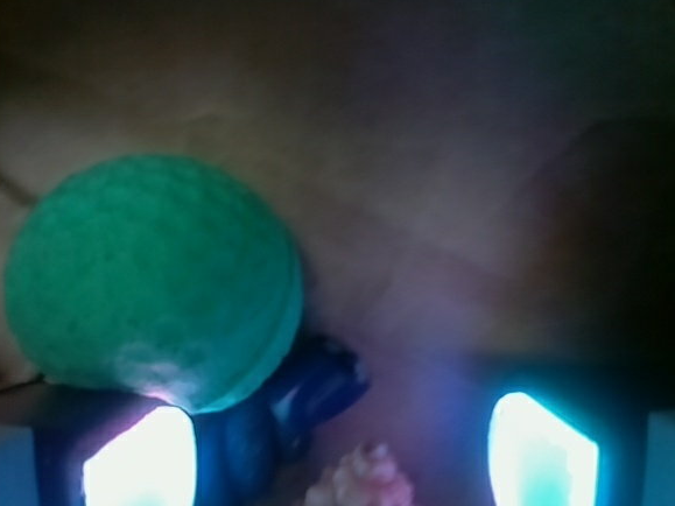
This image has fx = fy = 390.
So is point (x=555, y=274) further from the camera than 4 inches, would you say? No
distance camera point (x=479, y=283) About 2.7 inches from the camera.
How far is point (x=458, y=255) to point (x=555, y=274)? My estimate is 0.7 inches.
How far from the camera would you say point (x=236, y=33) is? Around 2.2 inches.
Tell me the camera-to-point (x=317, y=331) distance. Approximately 2.9 inches.
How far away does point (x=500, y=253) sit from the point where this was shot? It's 2.6 inches away.
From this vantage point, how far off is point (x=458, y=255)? 2.7 inches from the camera.
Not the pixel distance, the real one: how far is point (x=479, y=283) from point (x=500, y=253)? Looks like 0.3 inches.
